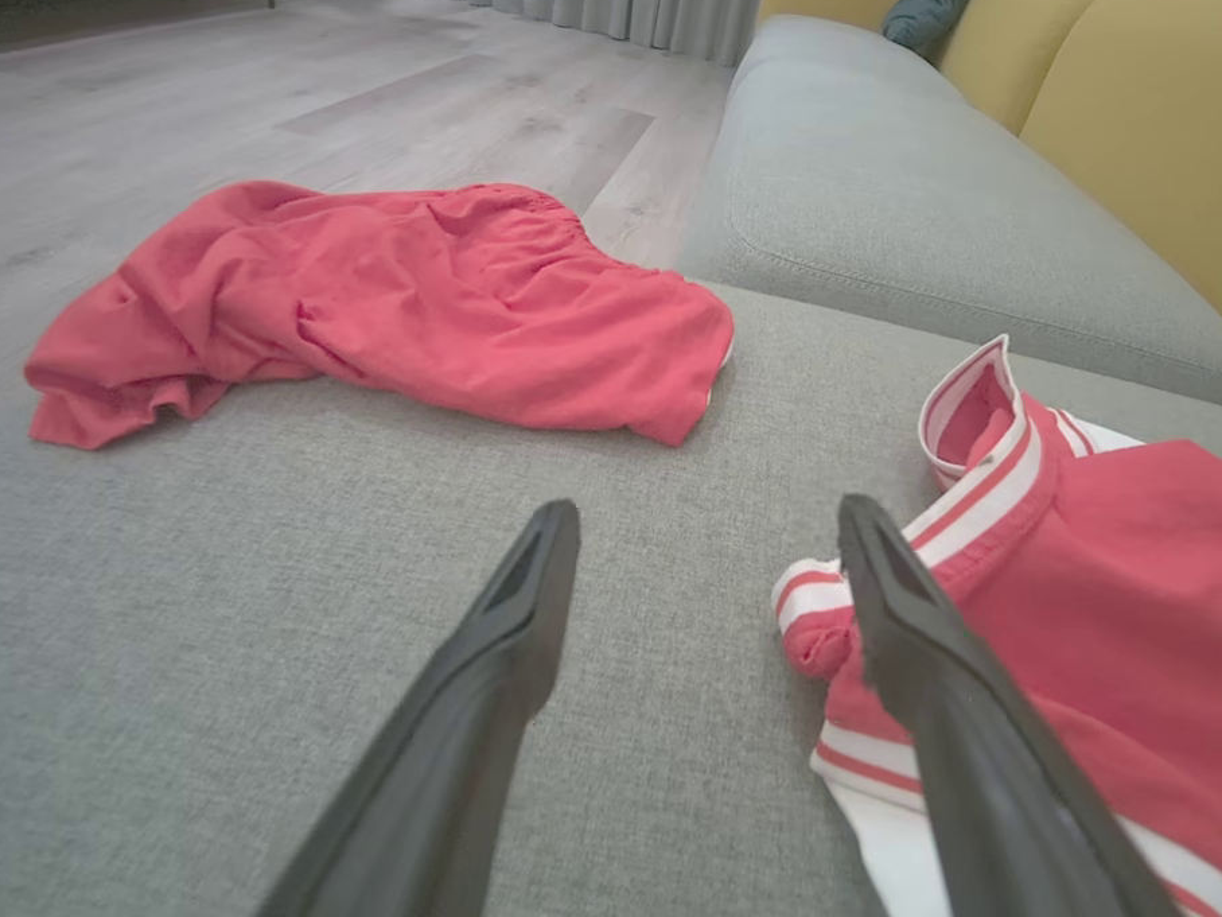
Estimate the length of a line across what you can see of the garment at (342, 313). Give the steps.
Real size ~ 24.6 cm
Edge pixels: (59, 315), (728, 312)
Apparent size = sqrt((728 - 59)**2 + (315 - 312)**2) = 669 px
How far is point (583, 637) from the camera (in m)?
0.184
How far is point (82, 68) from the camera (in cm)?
150.3
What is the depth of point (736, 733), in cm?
17.1
